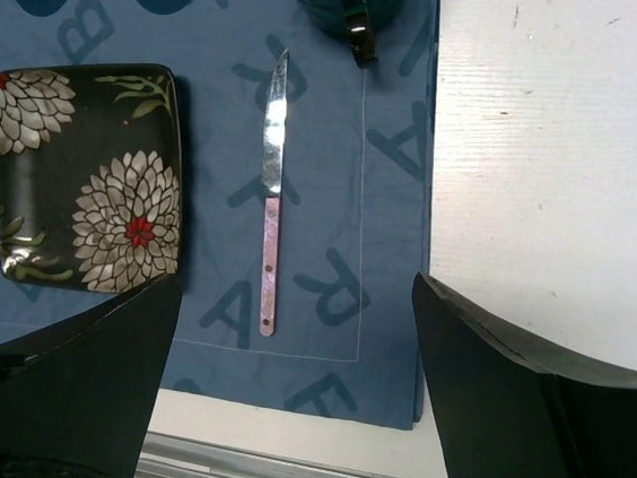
What's the range from the camera to the spot at [396, 112]? Give it in centimetres. A rough figure will do. Answer: Depth: 34 centimeters.
Depth estimate for the spot at [107, 89], please. Give it in centimetres. A rough figure will do. Answer: Somewhere near 37 centimeters.
Of the two, the spot at [63, 448] and the spot at [486, 115], which one is farther back? Answer: Looks like the spot at [486, 115].
Now find how far the spot at [396, 112] is from the spot at [313, 216]. Give it in centimetres. A rough figure will do. Answer: Roughly 10 centimeters in a straight line.
How far is the spot at [432, 194] from where the picture was taken? Give it in centimetres. A rough figure will do. Answer: Depth: 34 centimeters.
